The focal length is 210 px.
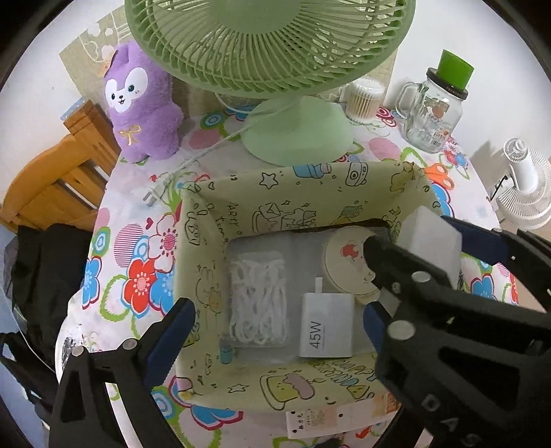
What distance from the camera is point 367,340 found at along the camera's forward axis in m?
0.176

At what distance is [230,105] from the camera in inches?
12.76

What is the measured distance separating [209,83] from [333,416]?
32.3cm

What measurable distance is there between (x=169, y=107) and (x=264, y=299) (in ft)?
0.988

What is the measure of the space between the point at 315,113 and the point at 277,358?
1.071 feet

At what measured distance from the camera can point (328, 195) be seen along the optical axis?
0.165 m

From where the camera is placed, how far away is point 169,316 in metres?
0.090

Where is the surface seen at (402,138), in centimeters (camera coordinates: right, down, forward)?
(21.6, -17.8, 29.0)

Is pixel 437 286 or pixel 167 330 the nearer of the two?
pixel 437 286

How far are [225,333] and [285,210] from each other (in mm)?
116

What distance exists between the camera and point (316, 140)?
0.872 feet

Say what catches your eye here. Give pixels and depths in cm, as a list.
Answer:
- purple plush toy (141,103): 20.5 cm
- round cream case (347,265): 19.6 cm
- fabric storage box (310,186): 15.4 cm
- white power strip (330,418): 14.0 cm

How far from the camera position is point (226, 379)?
128 millimetres

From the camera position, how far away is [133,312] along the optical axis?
20.5cm

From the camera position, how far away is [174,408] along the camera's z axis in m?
0.161

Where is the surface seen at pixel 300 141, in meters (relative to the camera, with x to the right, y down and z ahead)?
(0.031, -0.136, 0.266)

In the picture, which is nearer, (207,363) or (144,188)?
(207,363)

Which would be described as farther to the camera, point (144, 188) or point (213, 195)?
point (144, 188)
